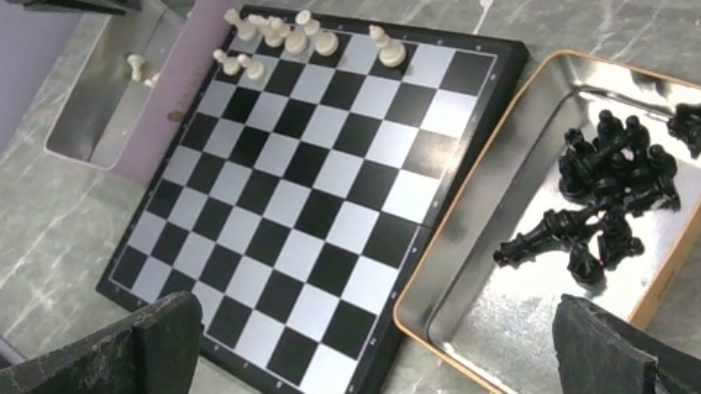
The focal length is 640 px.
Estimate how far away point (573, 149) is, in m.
0.376
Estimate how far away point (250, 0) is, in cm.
59.6
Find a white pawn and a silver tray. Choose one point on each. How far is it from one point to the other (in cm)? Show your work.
White pawn: at (253, 66), depth ≈ 52.9 cm
Silver tray: at (476, 308), depth ≈ 39.3 cm
Offset across the image ≈ 25.2 cm
Depth offset = 52.9 - 39.3 = 13.6 cm
Distance = sqrt(offset across the image^2 + depth offset^2) = sqrt(25.2^2 + 13.6^2) = 28.6 cm
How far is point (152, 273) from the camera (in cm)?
50.6
